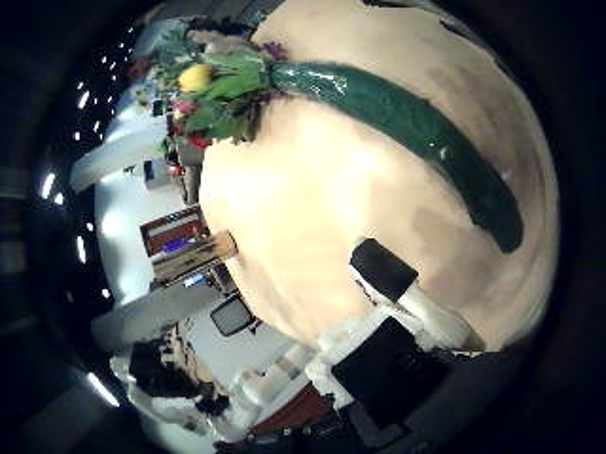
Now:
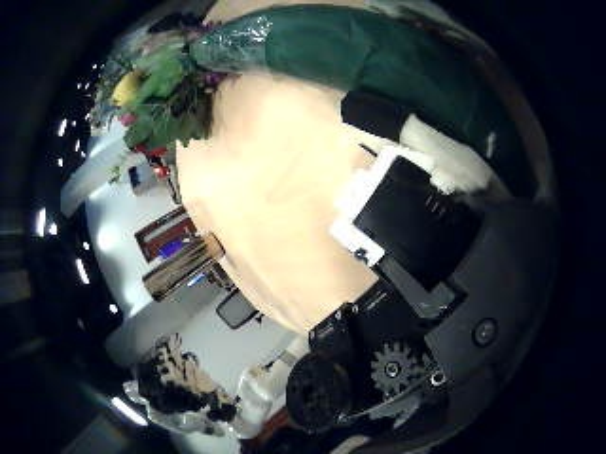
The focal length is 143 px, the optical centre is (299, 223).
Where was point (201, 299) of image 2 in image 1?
[196, 301]
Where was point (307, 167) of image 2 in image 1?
[340, 176]
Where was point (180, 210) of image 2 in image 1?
[192, 211]
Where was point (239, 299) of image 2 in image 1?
[236, 306]
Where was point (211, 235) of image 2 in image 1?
[227, 233]
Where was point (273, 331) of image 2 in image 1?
[269, 342]
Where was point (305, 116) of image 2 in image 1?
[344, 140]
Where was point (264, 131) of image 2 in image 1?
[308, 146]
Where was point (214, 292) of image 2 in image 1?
[211, 296]
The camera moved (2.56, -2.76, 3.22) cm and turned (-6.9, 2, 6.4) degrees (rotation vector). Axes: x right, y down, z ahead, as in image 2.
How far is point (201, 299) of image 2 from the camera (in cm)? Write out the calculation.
Same point in image 1: (196, 301)
Lens distortion: too large to triangulate
Depth by eye: about 187.9 cm
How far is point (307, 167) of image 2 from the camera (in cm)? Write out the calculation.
Same point in image 1: (340, 176)
Lens distortion: small
Corrected for the turn = (340, 176) rotated by (6.9, -2, -6.4) degrees = (330, 152)
Shift in x = 330 - 307 = 23 px
Pixels from centre = 330 - 299 = 31 px
Depth = (focal length * move right - pixels from centre * move ahead) / shift = (143 * 2.56 - 31 * 3.22) / 23 = (366.08 - 99.82) / 23 = 266.26 / 23 = 11.6 cm
